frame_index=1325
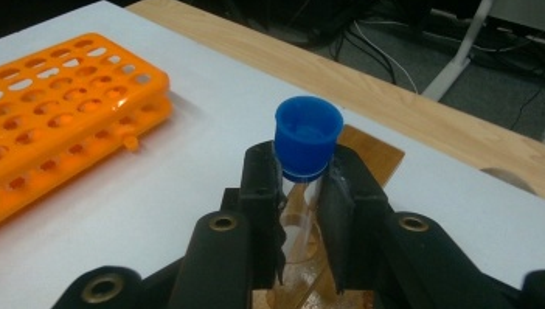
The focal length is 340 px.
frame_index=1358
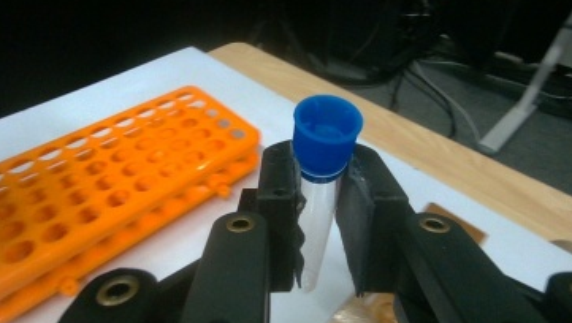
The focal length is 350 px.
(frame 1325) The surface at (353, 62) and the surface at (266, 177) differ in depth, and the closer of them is the surface at (266, 177).
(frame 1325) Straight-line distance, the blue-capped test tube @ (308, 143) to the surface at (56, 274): 8.5 inches.
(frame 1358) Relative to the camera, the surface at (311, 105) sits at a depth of 2.8 inches.
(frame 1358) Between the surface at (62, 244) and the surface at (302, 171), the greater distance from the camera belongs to the surface at (62, 244).
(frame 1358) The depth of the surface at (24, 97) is 35.3 inches.
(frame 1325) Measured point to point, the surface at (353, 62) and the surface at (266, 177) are 62.8 inches apart.
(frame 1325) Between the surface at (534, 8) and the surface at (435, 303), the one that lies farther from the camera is the surface at (534, 8).
